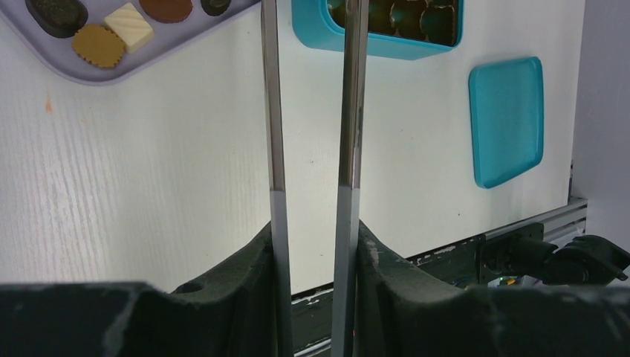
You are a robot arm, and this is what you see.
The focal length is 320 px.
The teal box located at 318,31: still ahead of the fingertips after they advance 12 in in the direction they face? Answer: No.
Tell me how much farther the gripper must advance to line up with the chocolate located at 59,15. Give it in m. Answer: ~0.14 m.
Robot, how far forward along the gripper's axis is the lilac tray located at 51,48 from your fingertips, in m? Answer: ~0.13 m.
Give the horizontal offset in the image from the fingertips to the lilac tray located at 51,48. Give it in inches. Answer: Left 7 in.
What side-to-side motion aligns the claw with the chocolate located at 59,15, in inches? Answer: Left 7 in.
